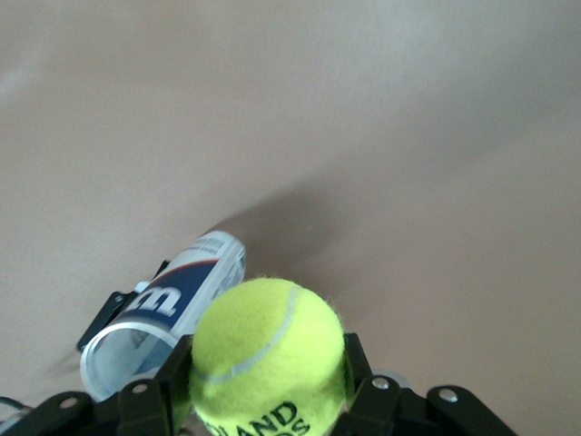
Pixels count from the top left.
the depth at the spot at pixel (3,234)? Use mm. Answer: 431 mm.
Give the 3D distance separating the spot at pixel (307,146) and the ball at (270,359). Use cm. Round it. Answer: 30 cm.
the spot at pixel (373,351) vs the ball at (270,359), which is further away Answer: The spot at pixel (373,351).
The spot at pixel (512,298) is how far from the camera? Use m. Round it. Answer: 0.43 m.
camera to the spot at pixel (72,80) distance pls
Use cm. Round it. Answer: 38 cm.
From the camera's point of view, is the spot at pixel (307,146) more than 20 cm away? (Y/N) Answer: Y.
